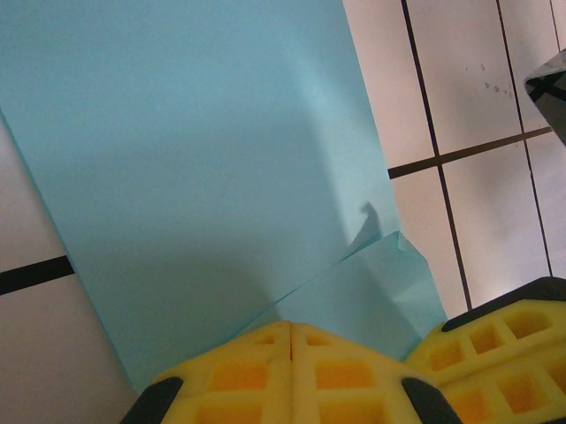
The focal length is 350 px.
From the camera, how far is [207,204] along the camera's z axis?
88 millimetres

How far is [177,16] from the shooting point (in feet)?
0.286

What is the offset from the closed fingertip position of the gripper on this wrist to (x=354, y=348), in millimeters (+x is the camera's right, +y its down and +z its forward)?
(14, -5, -18)

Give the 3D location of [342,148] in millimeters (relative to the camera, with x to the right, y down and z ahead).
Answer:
(21, -22, 117)

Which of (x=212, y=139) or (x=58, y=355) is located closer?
(x=58, y=355)

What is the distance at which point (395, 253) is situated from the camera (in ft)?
0.403

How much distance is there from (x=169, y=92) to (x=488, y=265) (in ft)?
0.536

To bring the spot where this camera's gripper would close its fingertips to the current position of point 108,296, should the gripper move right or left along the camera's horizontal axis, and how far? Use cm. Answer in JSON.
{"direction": "left", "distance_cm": 3.8}

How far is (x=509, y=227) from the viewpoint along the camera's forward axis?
18.7 cm

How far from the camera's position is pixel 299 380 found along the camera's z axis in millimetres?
64

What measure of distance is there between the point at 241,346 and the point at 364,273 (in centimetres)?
5.5

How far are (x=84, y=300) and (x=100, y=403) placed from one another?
0.070 feet

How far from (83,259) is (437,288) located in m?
0.128

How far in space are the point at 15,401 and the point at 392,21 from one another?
0.541ft

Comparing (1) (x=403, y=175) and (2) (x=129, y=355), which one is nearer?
(2) (x=129, y=355)

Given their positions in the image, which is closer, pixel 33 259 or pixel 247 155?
pixel 33 259

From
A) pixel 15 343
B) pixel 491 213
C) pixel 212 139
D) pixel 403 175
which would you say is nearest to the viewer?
pixel 15 343

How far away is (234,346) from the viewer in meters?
0.077

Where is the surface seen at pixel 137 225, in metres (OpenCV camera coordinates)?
(-0.032, 0.003, 0.078)

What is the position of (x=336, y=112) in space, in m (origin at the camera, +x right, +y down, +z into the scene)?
(0.018, -0.034, 0.117)

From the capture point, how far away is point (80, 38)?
7.4 cm

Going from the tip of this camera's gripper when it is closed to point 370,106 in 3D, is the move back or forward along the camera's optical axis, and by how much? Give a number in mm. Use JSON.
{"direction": "forward", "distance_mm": 34}

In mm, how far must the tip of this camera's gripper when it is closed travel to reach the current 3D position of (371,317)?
37

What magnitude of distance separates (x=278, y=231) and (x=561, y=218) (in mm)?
232

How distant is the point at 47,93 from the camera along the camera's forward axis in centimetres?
7.0

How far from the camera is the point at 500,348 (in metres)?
0.092

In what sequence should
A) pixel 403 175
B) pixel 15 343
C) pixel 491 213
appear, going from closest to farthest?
pixel 15 343
pixel 403 175
pixel 491 213
